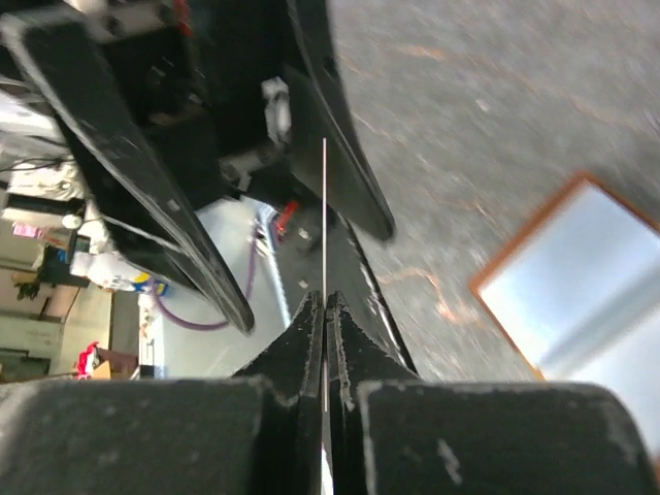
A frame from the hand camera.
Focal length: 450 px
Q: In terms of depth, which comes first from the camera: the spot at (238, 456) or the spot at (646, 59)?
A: the spot at (238, 456)
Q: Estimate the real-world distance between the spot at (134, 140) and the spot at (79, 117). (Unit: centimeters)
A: approx. 1.8 centimetres
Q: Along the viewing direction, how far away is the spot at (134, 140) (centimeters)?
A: approx. 15.6 centimetres
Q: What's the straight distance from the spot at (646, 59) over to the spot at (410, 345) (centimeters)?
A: approx. 24.0 centimetres
